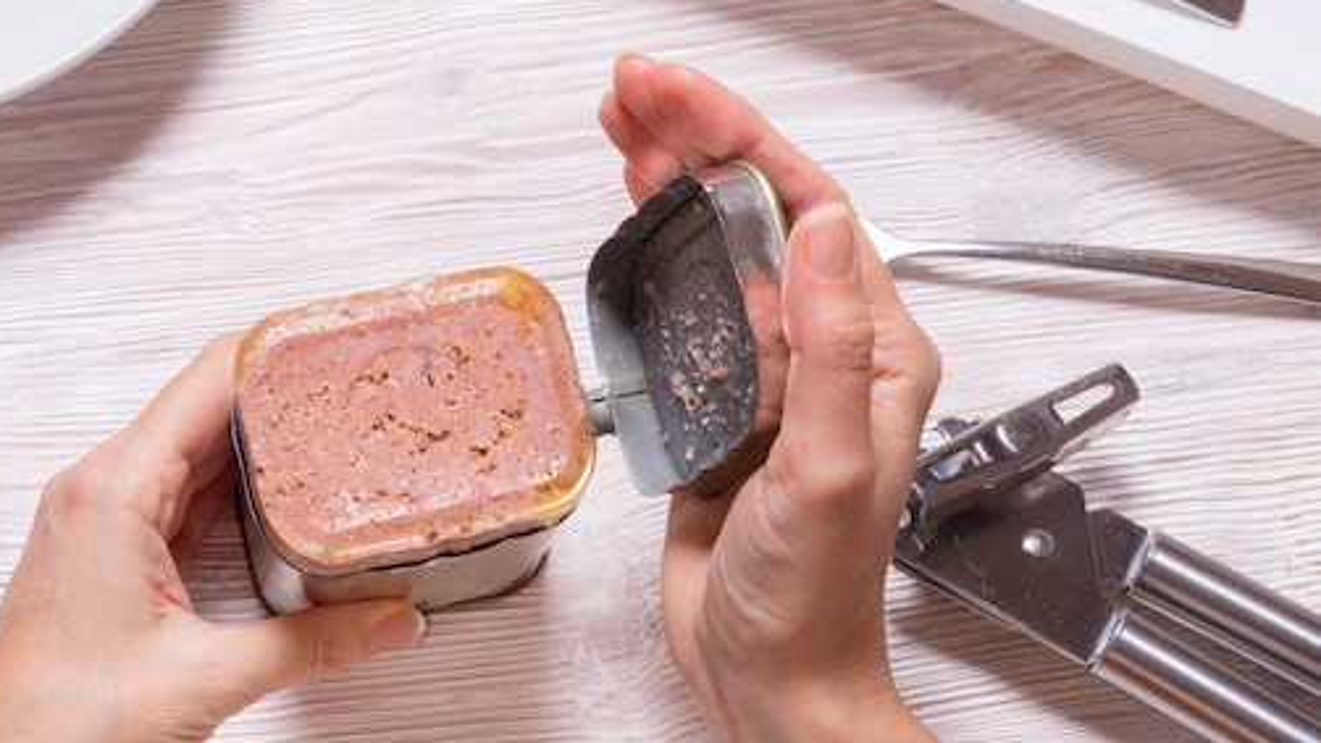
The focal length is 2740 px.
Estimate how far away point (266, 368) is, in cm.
72.8
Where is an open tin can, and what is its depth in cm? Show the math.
Pixel: (500, 405)
Edge pixels: (242, 526), (778, 274)
Span in pixels = √((778 − 242)² + (526 − 274)²) = 592 px
Actual span ≈ 15.8 cm
Depth = focal length × actual span ÷ span in pixels = 2740 × 15.8 ÷ 592 = 73.1 cm
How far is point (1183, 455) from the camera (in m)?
0.907
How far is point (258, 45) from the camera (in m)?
0.909
